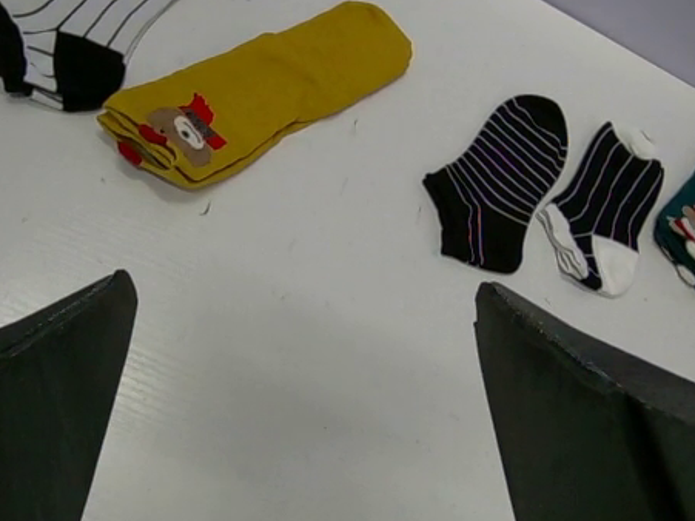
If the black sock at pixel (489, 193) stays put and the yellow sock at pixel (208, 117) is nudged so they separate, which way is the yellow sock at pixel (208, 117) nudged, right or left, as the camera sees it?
left

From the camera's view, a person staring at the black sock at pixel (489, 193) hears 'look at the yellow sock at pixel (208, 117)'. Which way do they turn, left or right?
left

